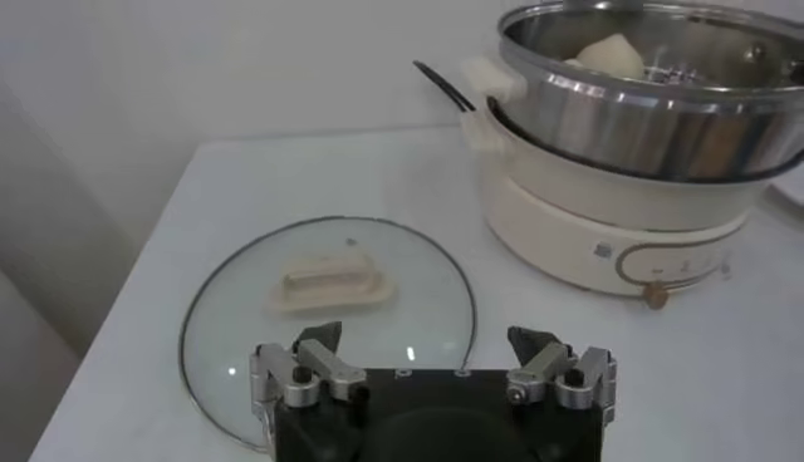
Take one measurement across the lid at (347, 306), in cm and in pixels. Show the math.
Real size ≈ 27.6 cm
Edges: (182, 375), (455, 263)
Size in pixels = sqrt((455 - 182)^2 + (375 - 263)^2) = 295 px
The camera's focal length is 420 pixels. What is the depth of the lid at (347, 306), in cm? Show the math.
Distance = focal length * real size / size in pixels = 420 * 27.6 / 295 = 39.3 cm
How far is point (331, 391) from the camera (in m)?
0.151
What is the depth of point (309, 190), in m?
0.555
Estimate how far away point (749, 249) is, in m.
0.483
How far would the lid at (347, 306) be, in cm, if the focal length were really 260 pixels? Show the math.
Distance = focal length * real size / size in pixels = 260 * 27.6 / 295 = 24.3 cm
